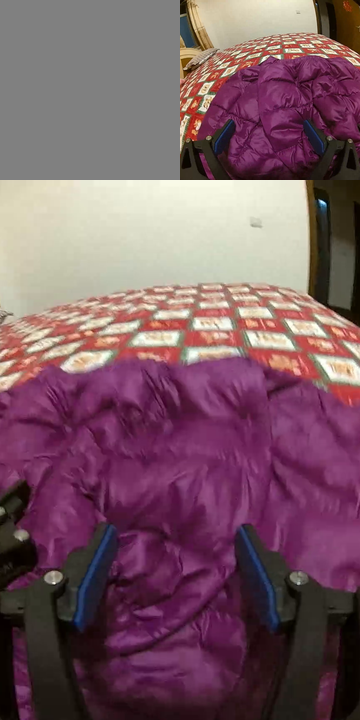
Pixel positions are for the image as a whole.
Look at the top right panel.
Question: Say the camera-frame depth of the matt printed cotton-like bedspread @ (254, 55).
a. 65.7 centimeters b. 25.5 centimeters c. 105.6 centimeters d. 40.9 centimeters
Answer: d

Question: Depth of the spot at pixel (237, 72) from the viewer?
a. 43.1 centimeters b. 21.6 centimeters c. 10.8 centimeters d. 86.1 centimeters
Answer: b

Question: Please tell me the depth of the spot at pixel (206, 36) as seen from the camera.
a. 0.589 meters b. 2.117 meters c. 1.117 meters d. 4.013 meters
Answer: c

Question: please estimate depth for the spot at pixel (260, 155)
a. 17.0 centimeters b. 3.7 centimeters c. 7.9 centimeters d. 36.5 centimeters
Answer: c

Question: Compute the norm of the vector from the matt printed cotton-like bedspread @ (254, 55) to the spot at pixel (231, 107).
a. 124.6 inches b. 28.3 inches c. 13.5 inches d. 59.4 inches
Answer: c

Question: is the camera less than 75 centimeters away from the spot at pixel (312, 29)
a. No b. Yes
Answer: a

